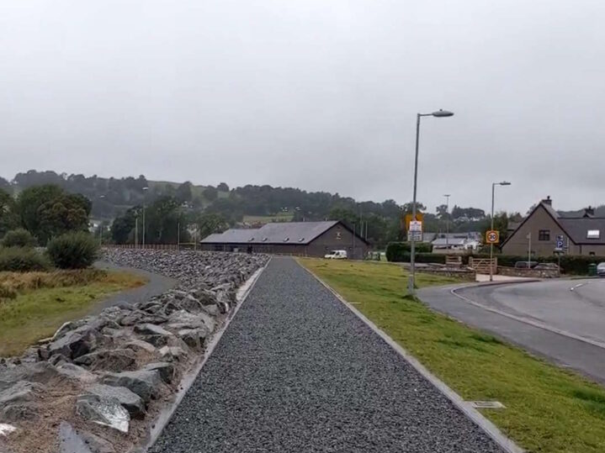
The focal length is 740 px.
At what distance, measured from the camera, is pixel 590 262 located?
6952cm

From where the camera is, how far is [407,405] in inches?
308

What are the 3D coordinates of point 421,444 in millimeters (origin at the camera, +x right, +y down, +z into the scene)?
(987, 1828, 6319)

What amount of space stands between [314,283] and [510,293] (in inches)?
466

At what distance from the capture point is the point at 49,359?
433 inches

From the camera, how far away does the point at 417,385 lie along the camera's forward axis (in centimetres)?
900

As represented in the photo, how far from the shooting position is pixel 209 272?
46545mm

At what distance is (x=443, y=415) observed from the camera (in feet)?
24.4

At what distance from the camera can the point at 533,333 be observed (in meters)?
19.7

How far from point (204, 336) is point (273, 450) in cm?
667

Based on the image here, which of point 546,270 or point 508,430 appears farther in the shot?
point 546,270

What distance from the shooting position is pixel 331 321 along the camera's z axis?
1587 cm

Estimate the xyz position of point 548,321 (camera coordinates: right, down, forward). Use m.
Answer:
(7.40, 2.88, 23.09)

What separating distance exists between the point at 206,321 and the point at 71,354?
3.85 meters

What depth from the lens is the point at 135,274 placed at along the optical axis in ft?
192

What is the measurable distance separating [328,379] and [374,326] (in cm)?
653

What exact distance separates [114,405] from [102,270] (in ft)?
170

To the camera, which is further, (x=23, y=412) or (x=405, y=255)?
(x=405, y=255)

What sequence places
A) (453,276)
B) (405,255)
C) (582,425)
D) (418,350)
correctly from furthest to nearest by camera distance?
1. (405,255)
2. (453,276)
3. (418,350)
4. (582,425)

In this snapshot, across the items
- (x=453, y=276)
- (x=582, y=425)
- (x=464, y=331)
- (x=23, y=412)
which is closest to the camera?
(x=23, y=412)

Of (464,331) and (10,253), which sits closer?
(464,331)

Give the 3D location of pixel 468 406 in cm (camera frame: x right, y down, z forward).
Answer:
(173, 189, 793)

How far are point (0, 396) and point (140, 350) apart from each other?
331 cm
